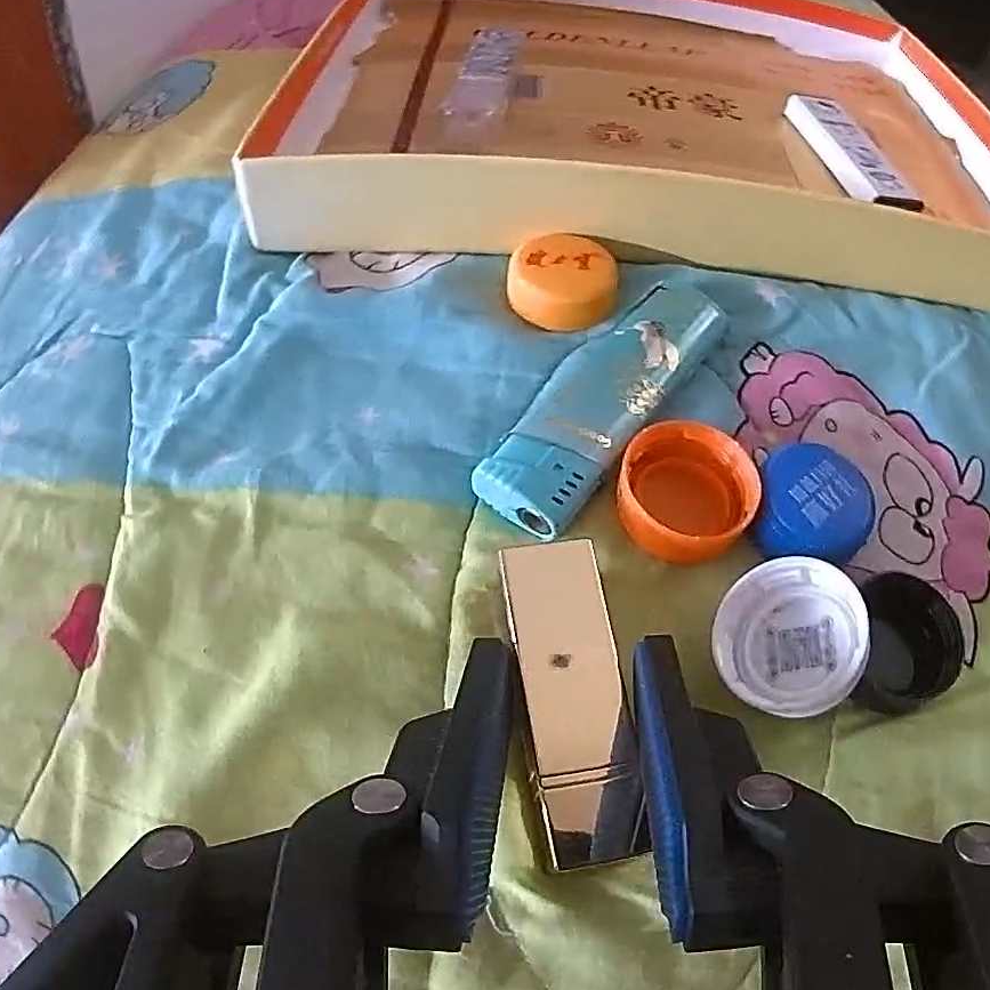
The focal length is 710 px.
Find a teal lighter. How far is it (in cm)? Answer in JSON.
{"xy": [603, 413], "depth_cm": 15.8}
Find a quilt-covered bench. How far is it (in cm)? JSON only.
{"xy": [18, 496], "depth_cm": 13.6}
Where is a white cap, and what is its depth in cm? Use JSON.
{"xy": [791, 635], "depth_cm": 12.7}
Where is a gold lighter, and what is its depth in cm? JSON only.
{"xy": [562, 678], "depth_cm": 11.2}
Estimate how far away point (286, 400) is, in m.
0.161
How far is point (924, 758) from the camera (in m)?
0.129
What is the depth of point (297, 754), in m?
0.118
